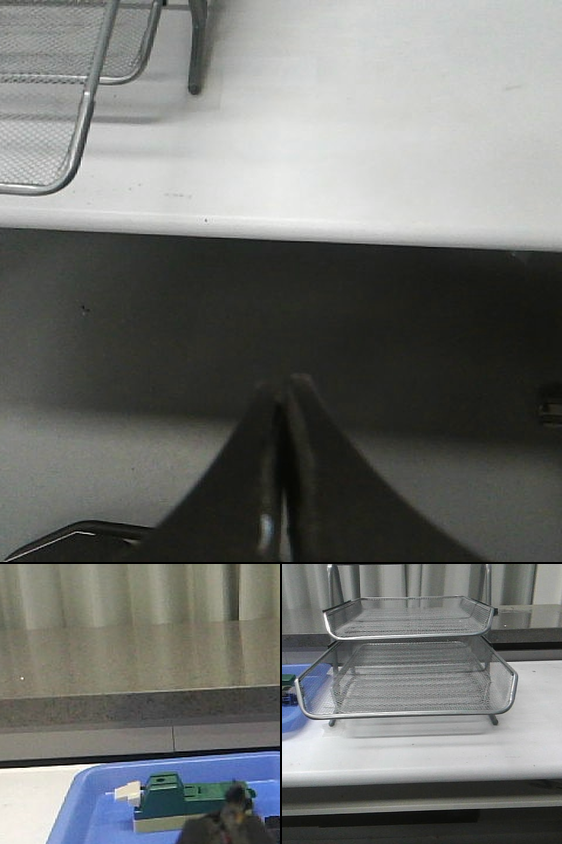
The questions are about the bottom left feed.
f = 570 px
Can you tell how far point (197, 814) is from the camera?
About 0.56 m.
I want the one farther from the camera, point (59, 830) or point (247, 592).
Point (247, 592).
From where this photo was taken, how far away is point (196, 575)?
About 1.32 m.
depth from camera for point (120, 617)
About 1.38 m.
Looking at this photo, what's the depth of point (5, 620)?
About 1.43 m.
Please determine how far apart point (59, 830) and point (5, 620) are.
About 0.97 m.
